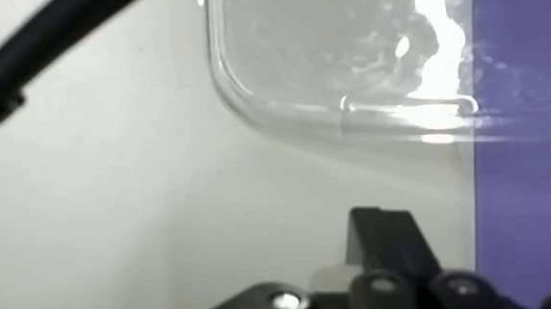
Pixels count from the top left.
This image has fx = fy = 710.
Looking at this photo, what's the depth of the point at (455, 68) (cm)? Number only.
26
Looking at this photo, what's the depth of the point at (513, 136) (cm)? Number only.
26
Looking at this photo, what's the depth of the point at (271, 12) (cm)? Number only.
25
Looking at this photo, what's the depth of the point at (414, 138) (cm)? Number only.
25
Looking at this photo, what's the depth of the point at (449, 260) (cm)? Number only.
25
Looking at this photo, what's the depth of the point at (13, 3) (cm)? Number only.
24
